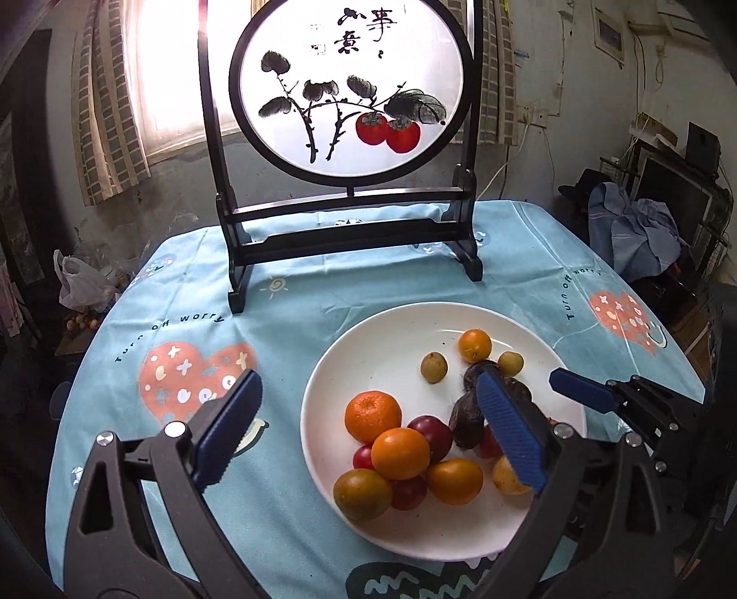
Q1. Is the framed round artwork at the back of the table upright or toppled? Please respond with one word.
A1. Upright

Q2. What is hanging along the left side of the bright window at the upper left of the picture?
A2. A patterned curtain

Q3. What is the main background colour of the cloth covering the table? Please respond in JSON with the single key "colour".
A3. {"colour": "light blue"}

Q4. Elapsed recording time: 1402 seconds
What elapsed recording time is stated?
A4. 1402 seconds

Q5. What's the camera's distance to the round persimmon painting @ x=353, y=92?
A5. 0.279 m

Q6. Please report the distance between the lens and the white plate @ x=396, y=332.
A6. 0.299 m

